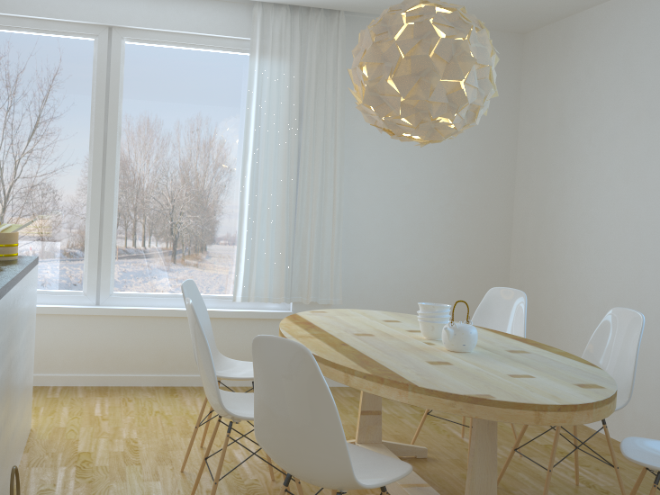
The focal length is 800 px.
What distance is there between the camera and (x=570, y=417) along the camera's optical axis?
8.20 ft

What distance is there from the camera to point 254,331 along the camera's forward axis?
5677 millimetres

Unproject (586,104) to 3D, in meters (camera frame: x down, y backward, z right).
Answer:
(-0.94, -5.31, 1.68)

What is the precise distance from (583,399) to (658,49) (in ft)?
9.31

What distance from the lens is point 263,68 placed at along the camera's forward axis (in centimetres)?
556

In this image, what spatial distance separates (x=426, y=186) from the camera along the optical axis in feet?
19.6

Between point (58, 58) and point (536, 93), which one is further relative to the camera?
point (536, 93)

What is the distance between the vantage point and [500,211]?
6152mm

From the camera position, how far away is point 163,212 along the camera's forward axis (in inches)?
218

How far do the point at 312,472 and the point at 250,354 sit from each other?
11.0 ft

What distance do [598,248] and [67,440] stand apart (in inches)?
133

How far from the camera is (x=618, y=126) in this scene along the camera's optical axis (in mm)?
4988

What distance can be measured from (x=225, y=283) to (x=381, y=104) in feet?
8.83

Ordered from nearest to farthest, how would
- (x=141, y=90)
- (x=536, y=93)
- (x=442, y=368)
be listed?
(x=442, y=368), (x=141, y=90), (x=536, y=93)

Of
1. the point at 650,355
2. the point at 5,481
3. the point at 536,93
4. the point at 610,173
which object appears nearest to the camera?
the point at 5,481

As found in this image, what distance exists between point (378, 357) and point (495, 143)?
343cm

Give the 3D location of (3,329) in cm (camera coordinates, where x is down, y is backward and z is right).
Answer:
(30, -284, -119)

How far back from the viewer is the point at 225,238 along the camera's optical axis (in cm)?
568

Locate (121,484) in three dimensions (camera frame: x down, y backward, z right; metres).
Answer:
(1.07, -3.56, -0.94)

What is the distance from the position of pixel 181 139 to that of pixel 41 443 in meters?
2.36

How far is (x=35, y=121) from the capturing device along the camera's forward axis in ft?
17.3

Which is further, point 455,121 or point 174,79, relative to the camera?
point 174,79

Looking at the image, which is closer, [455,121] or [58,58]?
[455,121]
